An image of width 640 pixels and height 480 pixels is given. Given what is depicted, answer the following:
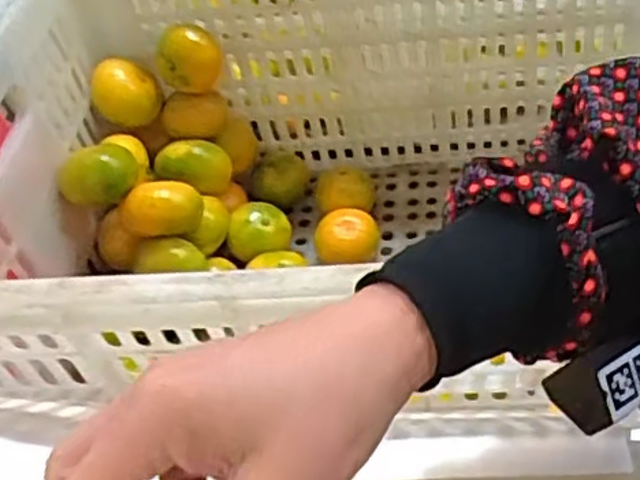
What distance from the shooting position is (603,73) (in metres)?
0.317

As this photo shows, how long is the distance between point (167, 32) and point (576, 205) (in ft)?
1.853

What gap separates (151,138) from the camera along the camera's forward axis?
0.792m

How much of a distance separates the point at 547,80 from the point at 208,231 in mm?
375

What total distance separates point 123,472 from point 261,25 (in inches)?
23.64

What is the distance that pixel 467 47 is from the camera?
756 millimetres

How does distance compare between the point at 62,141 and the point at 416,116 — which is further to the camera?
the point at 416,116

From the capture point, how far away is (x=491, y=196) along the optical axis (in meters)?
0.289

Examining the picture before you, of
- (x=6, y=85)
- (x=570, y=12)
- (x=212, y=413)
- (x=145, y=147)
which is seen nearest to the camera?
(x=212, y=413)

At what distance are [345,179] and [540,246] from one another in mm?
520

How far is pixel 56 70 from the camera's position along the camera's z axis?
0.717 m

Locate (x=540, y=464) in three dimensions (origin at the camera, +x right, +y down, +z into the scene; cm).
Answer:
(11.5, 11.6, 39.4)

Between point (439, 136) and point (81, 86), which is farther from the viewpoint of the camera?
point (439, 136)

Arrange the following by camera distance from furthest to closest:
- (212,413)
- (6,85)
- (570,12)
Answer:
(570,12) > (6,85) > (212,413)

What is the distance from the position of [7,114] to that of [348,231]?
30.9cm

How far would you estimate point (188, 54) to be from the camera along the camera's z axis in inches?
28.90

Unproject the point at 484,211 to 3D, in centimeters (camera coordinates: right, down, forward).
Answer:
(6.3, -1.1, 28.8)

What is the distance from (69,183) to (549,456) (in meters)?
0.468

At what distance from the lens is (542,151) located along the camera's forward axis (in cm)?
33.5

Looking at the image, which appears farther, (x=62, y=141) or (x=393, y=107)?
(x=393, y=107)

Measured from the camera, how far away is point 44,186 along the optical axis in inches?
27.59

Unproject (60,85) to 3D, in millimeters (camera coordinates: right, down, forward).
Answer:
(-226, -139, 720)

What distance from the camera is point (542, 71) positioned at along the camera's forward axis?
0.763 metres
